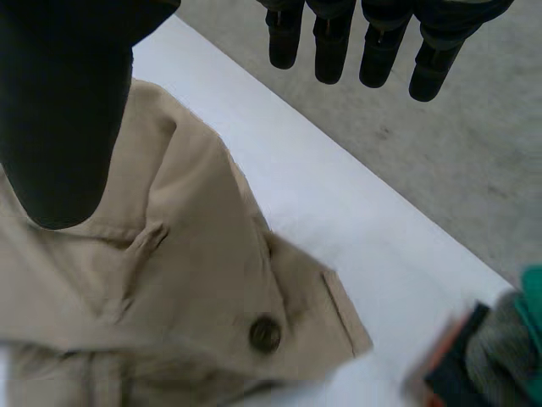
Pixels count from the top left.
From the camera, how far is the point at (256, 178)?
46.7 centimeters from the camera.

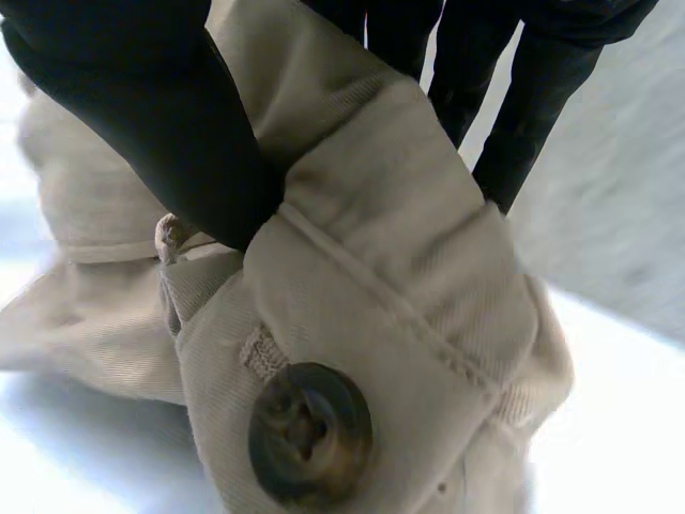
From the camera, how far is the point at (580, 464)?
36.8 centimeters from the camera.

